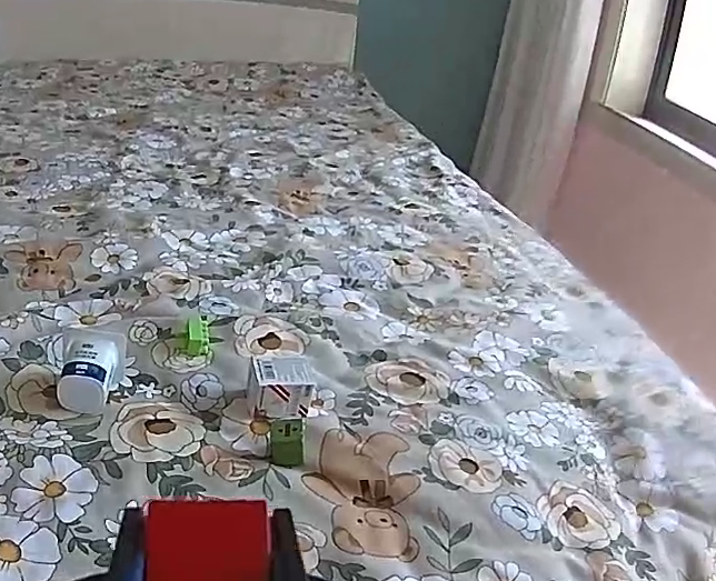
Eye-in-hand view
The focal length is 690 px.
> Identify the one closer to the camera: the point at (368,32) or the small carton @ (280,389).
The small carton @ (280,389).
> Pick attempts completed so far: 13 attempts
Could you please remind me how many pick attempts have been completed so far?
13 attempts
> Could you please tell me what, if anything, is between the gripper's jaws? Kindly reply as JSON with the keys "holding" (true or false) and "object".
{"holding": true, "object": "red block-like object"}
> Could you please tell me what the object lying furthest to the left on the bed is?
A white bottle with a blue band
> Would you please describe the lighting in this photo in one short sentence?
Bright daylight comes in from the window on the right, washing out that side of the bed a little.
